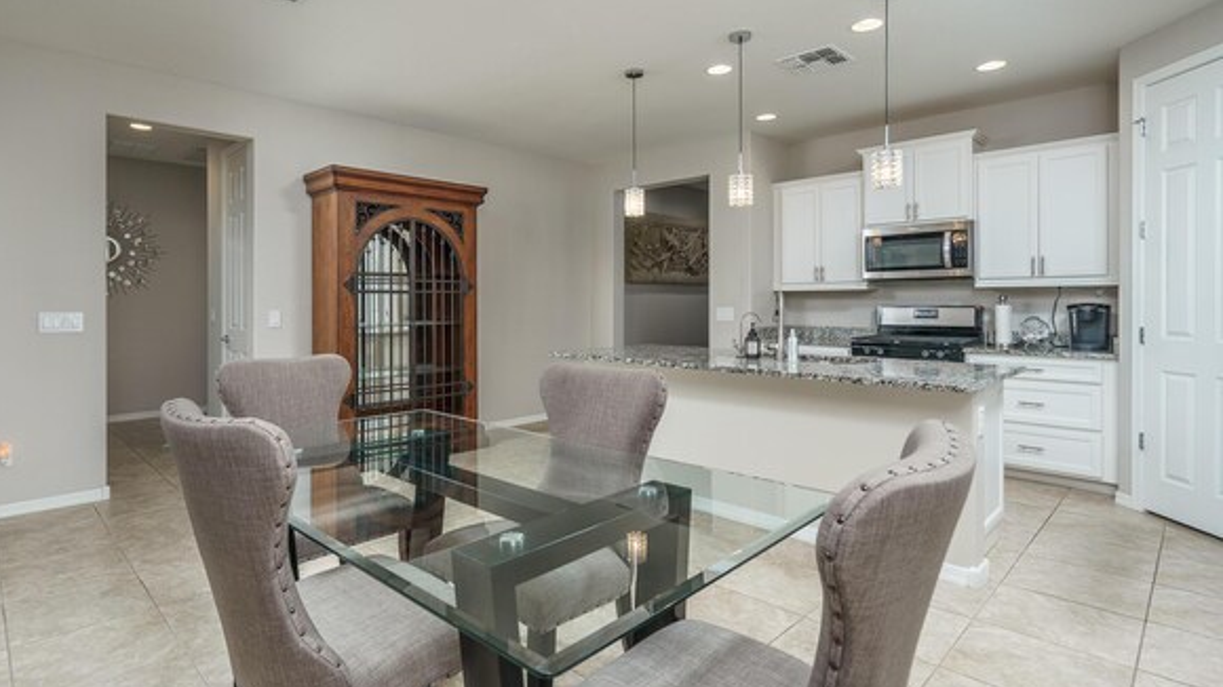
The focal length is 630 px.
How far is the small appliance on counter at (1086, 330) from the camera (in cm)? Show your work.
Endpoints: (1089, 302), (1089, 352)
Physical size: about 31.6 cm
Size in the image = 352 - 302 = 50 px
Distance = focal length * physical size / size in the image = 630 * 31.6 / 50 = 398.2 cm
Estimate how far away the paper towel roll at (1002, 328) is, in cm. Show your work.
Endpoints: (1003, 302), (1003, 348)
Physical size: about 32.2 cm
Size in the image = 348 - 302 = 46 px
Distance = focal length * physical size / size in the image = 630 * 32.2 / 46 = 441.0 cm
